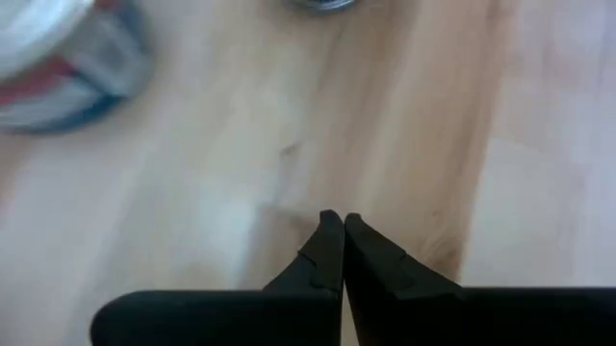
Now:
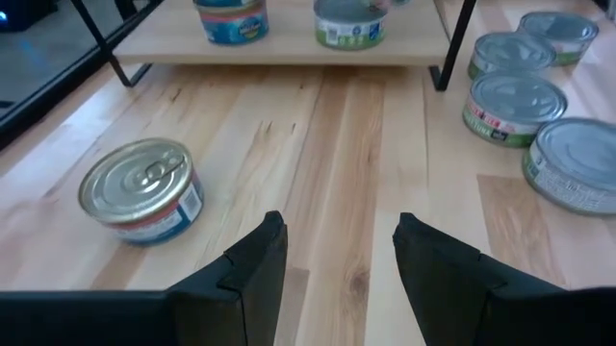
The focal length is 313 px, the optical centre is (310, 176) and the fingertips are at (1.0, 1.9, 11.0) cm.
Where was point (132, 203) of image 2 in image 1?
out of view
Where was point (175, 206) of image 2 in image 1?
[61, 72]
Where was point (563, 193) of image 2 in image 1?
out of view
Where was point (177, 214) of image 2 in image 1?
[76, 87]
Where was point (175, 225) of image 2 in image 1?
[83, 107]
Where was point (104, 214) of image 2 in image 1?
out of view
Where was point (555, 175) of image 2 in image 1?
out of view
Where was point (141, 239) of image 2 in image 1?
[14, 127]
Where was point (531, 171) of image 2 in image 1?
out of view
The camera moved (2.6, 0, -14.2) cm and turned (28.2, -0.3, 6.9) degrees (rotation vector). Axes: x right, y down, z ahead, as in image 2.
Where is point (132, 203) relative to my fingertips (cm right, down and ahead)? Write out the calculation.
Same point in image 1: out of view, so can't triangulate
Depth ≈ 24.0 cm
Right of the camera ≈ -13.8 cm
Down from the camera ≈ 2.1 cm
Offset = (right, down, depth) − fingertips = (-13.8, 2.1, 24.0) − (1.0, 1.9, 11.0) = (-14.8, 0.2, 13.0) cm
Between the fingers? no
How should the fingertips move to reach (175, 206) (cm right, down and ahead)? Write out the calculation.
Same point in image 1: (61, 72)
Lens distortion: small
With the camera's turn undone = (61, 72) rotated by (-28.2, 0.3, -6.9) degrees = (66, 260)
Disparity in x = 66 − 175 = -109 px
Pixels from centre = 66 − 310 = -244 px
Depth = (focal length × move right − pixels from centre × move ahead) / disparity = (313 × 2.6 − (-244) × (-14.2)) / (-109) = (813.8 − 3464.8) / (-109) = -2651 / (-109) = 24.3 cm
Right of the camera = (x − centre x) × depth / focal length = (175 − 310) × 24.3 / 313 = -10.5 cm
Down from the camera = (y − centre y) × depth / focal length = (206 − 176) × 24.3 / 313 = 2.3 cm
Offset = (right, down, depth) − fingertips = (-10.5, 2.3, 24.3) − (1.0, 1.9, 11.0) = (-11.5, 0.4, 13.3) cm
Between the fingers? no
